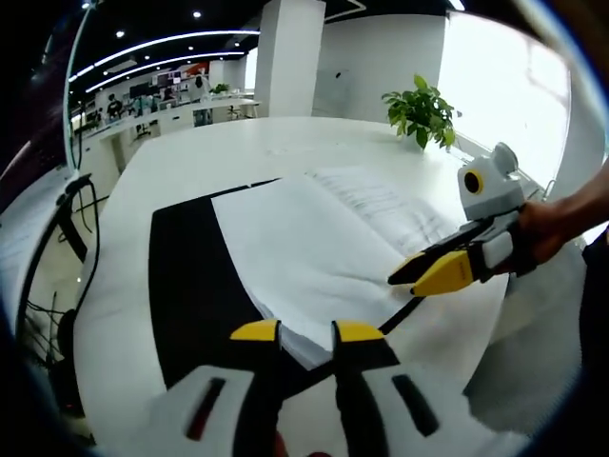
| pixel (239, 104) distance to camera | 192.5 centimetres. |
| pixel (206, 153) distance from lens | 48.4 centimetres. |
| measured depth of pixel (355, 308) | 18.2 centimetres. |
